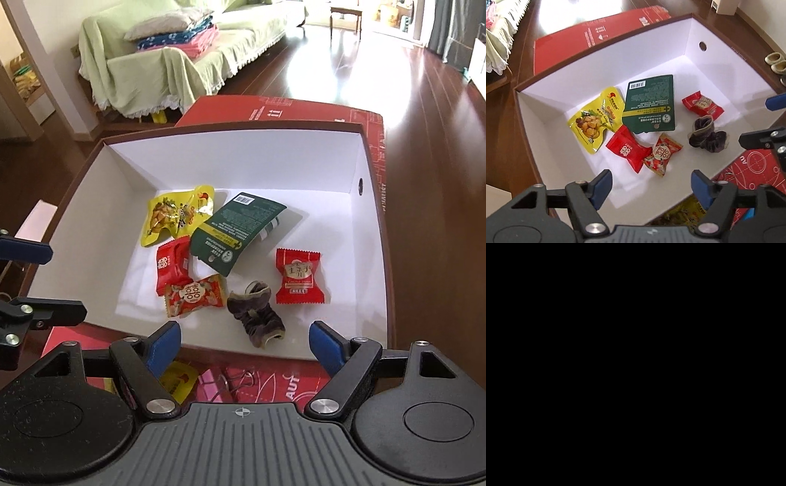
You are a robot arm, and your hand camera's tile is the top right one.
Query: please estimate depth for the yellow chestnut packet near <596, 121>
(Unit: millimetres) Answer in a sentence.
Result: That's 309 millimetres.
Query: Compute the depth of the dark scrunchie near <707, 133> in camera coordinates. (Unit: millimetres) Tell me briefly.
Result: Looks like 261 millimetres.
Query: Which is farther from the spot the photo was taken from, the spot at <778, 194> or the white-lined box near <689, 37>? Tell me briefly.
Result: Probably the white-lined box near <689, 37>.
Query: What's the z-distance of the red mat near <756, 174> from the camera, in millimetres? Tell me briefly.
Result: Roughly 275 millimetres from the viewpoint.
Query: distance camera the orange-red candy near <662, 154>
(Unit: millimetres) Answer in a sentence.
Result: The depth is 281 millimetres.
